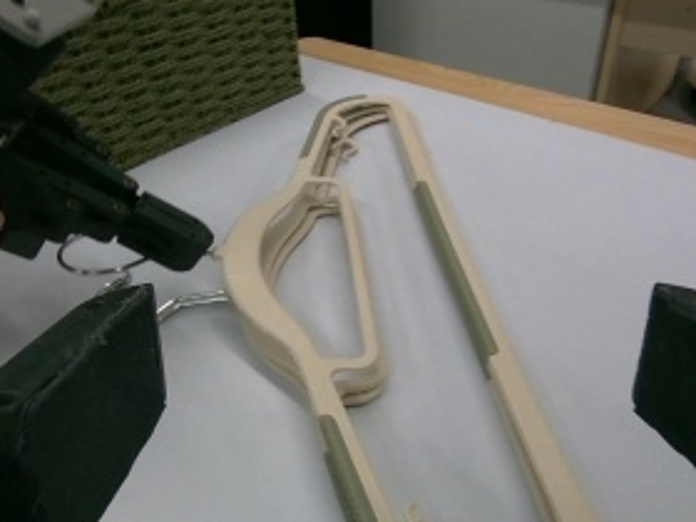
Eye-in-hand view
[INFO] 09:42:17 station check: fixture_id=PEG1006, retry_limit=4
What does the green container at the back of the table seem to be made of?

Woven cord or wicker

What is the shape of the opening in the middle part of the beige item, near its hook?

Roughly a half circle

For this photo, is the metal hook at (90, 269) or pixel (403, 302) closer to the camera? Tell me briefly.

It looks like pixel (403, 302) is nearer.

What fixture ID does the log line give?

PEG1006

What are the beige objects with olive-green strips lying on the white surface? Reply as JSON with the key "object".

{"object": "clothes hangers"}

